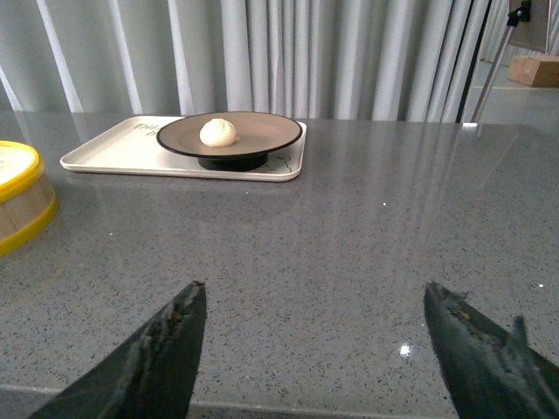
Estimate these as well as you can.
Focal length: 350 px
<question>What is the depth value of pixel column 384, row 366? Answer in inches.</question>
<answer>9.7 in</answer>
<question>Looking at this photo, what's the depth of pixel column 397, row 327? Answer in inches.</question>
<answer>10.9 in</answer>
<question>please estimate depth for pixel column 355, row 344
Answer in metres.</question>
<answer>0.262 m</answer>
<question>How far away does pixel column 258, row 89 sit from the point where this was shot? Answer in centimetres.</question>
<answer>76.1 cm</answer>
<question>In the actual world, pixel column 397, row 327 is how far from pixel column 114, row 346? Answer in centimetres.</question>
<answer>22.0 cm</answer>
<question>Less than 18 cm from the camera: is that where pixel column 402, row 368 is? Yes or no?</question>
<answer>No</answer>
